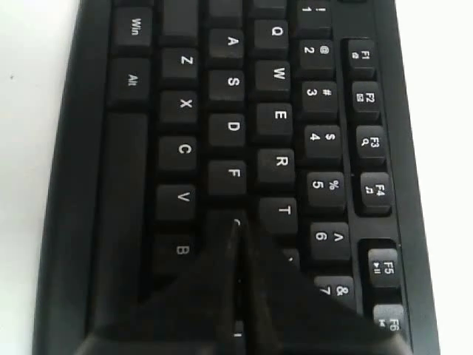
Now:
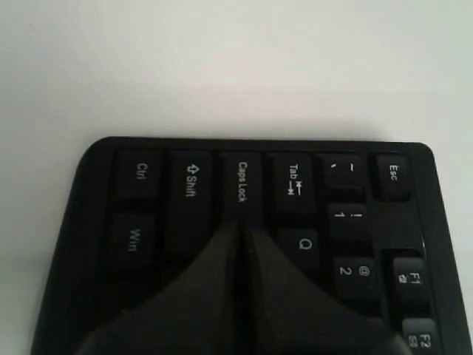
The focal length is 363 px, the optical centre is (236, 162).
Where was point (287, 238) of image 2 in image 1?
[262, 26]
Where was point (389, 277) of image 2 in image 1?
[344, 56]
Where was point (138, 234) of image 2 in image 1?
[139, 22]
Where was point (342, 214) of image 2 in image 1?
[309, 9]
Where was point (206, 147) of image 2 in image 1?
out of view
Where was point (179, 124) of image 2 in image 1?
out of view
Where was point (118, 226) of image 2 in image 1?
[122, 17]
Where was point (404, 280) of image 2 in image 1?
[357, 57]
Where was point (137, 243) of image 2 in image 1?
[138, 29]
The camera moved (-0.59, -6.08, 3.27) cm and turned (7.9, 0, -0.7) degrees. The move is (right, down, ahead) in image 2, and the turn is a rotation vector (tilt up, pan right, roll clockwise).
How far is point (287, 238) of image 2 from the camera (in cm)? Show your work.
In image 1: (262, 26)
Lens distortion: small
Without the rotation = (262, 26) rotated by (-7.9, 0, 0.7) degrees = (262, 81)
Disparity in y = 81 - 238 = -157 px
Pixels from centre = 81 - 162 = -81 px
Depth = (focal length × move down - pixels from centre × move ahead) / disparity = (363 × (-6.08) - (-81) × 3.27) / (-157) = (-2207.04 - (-264.87)) / (-157) = -1942.17 / (-157) = 12.4 cm
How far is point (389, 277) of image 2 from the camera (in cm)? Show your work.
In image 1: (344, 56)
Lens distortion: small
Without the rotation = (344, 56) rotated by (-7.9, 0, 0.7) degrees = (342, 110)
Disparity in y = 110 - 277 = -167 px
Pixels from centre = 110 - 162 = -52 px
Depth = (focal length × move down - pixels from centre × move ahead) / disparity = (363 × (-6.08) - (-52) × 3.27) / (-167) = (-2207.04 - (-170.04)) / (-167) = -2037 / (-167) = 12.2 cm
